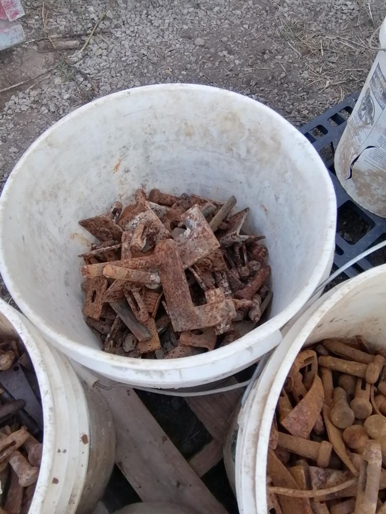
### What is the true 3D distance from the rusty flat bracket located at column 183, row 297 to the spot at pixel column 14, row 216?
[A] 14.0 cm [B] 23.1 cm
B

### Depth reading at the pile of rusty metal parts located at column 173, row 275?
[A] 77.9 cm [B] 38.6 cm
A

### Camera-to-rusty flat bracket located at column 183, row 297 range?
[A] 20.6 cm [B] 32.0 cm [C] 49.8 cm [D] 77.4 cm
D

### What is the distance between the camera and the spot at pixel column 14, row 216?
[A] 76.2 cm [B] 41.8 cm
A

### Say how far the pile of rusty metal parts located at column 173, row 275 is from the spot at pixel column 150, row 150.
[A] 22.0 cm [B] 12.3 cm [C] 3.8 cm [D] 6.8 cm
A

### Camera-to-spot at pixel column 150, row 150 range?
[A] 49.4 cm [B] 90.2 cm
B

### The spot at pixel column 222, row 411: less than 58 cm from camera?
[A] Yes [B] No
B

